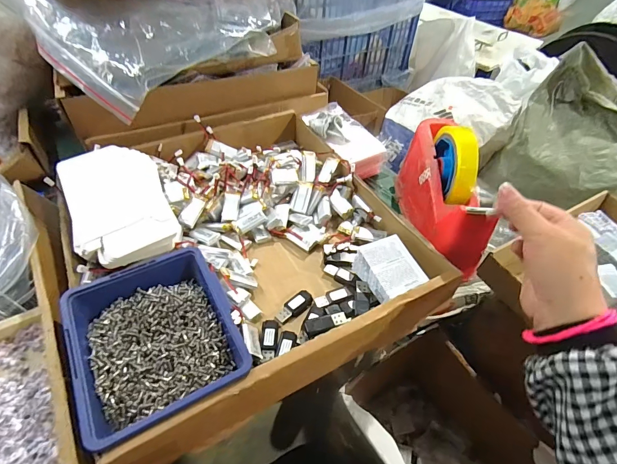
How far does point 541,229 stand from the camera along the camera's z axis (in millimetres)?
277

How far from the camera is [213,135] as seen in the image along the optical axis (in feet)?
1.690

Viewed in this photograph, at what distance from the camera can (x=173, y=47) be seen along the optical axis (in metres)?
0.452

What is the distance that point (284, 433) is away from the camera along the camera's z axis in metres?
0.963

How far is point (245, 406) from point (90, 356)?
0.432 ft

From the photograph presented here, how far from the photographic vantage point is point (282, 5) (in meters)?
0.567

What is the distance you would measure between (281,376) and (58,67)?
17.05 inches

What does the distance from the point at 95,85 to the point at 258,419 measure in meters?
0.923

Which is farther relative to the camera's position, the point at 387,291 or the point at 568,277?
the point at 387,291

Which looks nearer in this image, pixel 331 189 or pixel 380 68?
pixel 331 189

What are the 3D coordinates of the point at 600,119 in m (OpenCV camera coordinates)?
(0.871, -0.333, 1.028)

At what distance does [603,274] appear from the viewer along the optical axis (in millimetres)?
534

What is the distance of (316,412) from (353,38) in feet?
4.501

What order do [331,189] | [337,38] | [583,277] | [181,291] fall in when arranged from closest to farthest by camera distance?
[583,277] < [181,291] < [331,189] < [337,38]

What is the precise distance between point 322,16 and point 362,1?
0.549 ft

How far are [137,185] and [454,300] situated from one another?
67.0 cm

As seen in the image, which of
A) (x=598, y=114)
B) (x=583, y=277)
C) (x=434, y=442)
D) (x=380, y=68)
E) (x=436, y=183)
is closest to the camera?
(x=583, y=277)

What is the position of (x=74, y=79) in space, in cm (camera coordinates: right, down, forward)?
(-27.0, -17.5, 40.8)

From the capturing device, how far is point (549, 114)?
106.0 centimetres

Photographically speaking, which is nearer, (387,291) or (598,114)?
(387,291)

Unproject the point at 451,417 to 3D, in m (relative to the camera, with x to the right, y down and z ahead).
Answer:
(0.374, 0.484, 0.897)

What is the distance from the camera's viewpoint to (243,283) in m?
0.376

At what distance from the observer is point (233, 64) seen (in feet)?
1.690
